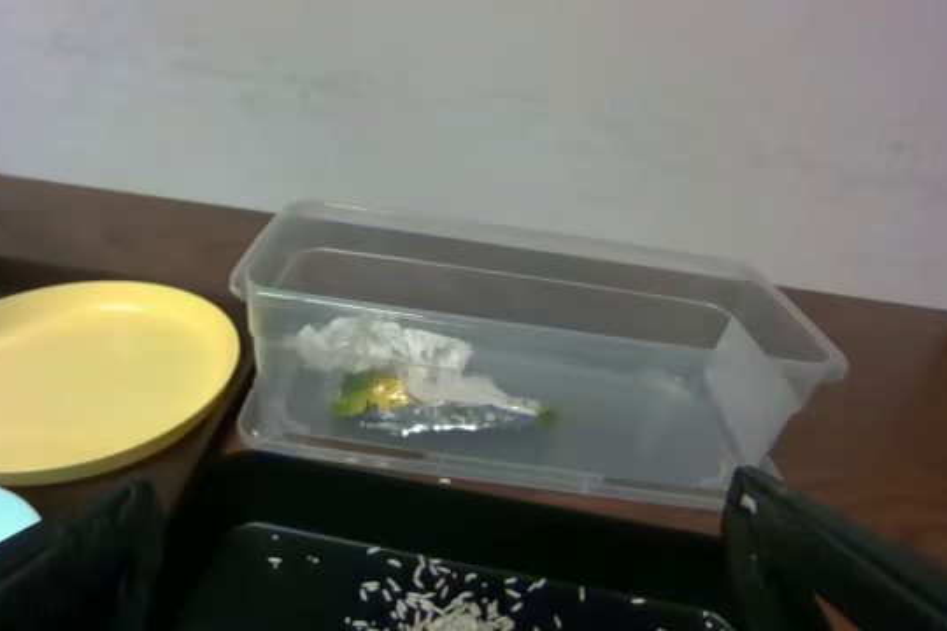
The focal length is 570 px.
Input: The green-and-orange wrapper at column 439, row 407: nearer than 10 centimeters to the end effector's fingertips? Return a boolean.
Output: false
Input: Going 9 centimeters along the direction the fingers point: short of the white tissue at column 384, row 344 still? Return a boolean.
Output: true
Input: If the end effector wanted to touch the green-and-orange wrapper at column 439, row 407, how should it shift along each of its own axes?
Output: 0.3 centimeters to the right, 11.6 centimeters down, 20.6 centimeters forward
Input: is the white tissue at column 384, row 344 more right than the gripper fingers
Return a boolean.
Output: false
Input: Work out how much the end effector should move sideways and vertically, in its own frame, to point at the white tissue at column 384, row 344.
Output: 2.6 centimeters to the left, 7.0 centimeters down
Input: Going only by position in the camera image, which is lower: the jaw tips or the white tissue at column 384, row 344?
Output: the jaw tips
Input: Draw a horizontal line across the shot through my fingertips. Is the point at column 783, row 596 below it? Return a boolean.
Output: true
